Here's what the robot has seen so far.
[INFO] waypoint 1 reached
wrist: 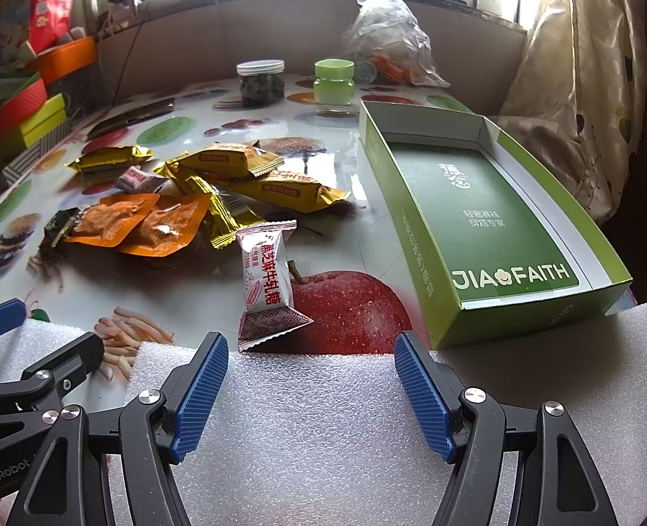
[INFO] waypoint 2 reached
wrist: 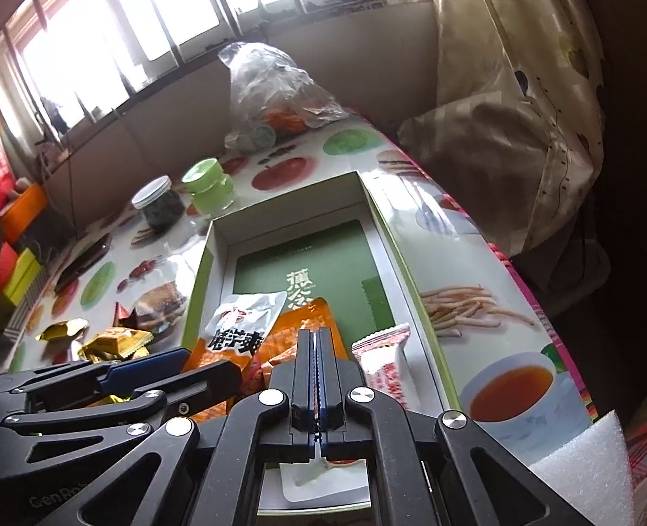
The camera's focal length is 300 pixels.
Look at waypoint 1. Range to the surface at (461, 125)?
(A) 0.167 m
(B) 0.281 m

B

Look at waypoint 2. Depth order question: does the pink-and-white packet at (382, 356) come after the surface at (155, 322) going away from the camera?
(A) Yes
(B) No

B

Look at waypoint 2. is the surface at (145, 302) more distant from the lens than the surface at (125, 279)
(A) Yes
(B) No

B

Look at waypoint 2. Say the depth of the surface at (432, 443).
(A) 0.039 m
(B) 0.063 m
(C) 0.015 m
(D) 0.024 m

B

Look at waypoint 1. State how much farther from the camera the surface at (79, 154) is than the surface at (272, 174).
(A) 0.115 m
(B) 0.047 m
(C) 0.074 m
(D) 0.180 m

A

